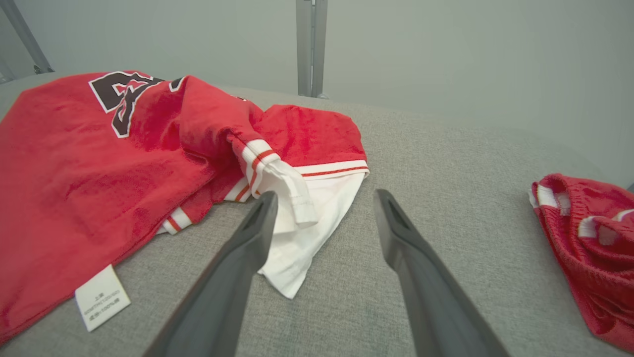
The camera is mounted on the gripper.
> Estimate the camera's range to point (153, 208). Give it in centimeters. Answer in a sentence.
Point (153, 208) sits 17.5 cm from the camera.
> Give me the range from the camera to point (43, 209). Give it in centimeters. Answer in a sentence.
The depth of point (43, 209) is 18.4 cm.
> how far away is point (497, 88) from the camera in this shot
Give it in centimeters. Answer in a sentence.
In camera coordinates, point (497, 88) has a depth of 60.3 cm.
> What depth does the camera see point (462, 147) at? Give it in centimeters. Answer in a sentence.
In camera coordinates, point (462, 147) has a depth of 30.2 cm.
